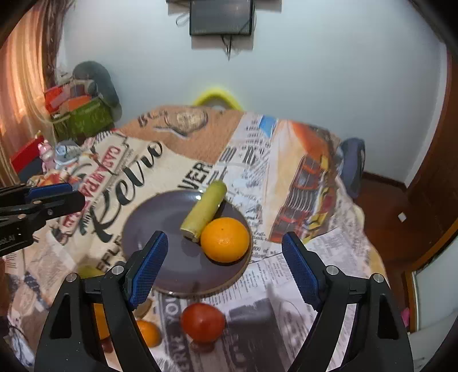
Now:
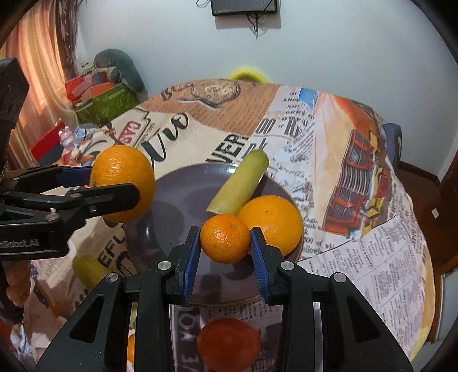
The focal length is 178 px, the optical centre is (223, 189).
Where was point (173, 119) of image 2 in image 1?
[149, 147]
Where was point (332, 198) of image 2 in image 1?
[278, 216]
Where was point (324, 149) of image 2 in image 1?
[275, 175]
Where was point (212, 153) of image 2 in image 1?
[183, 180]
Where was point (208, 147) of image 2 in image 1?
[179, 174]
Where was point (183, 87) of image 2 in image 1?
[157, 115]
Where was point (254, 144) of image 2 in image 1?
[217, 172]
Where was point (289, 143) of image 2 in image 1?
[246, 170]
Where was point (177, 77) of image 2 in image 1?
[152, 97]
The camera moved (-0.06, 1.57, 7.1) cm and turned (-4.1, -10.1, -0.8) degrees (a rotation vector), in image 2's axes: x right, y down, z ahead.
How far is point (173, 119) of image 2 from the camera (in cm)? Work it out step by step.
In image 1: (149, 147)
Lens distortion: too large to triangulate
Depth by eye ≈ 34.7 cm
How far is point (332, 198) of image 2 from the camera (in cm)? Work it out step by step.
In image 1: (278, 216)
Lens distortion: too large to triangulate
Depth by eye ≈ 20.2 cm
